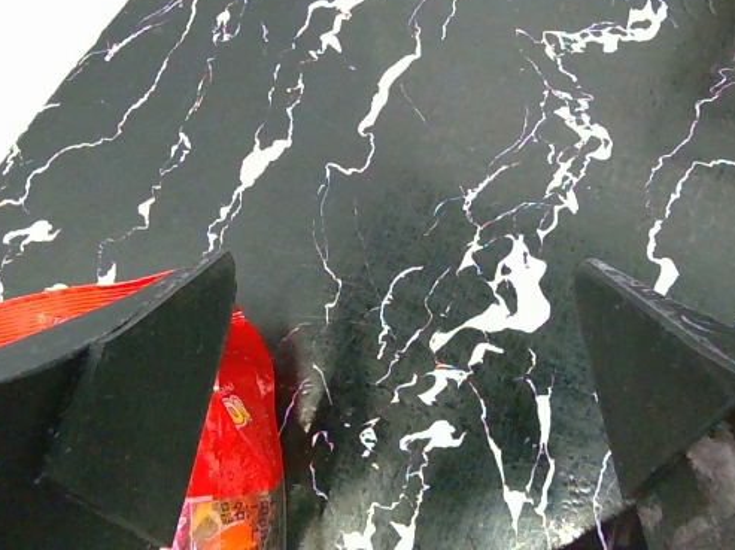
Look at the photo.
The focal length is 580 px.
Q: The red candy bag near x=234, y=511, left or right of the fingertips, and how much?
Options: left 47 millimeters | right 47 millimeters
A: left 47 millimeters
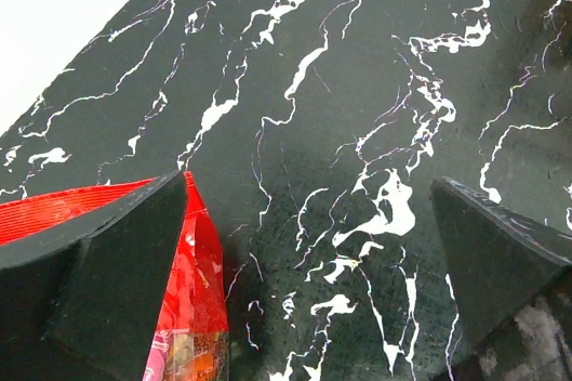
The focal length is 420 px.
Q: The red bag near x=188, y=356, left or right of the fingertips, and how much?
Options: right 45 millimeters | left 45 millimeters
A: left 45 millimeters
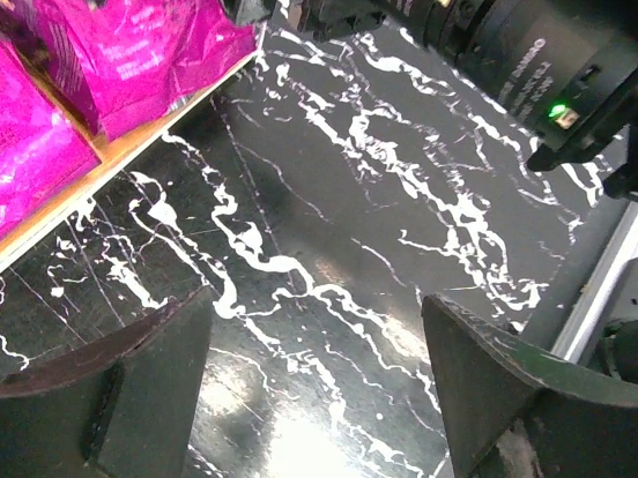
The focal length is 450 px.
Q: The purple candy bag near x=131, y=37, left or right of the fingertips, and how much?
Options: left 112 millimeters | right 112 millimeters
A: left 112 millimeters
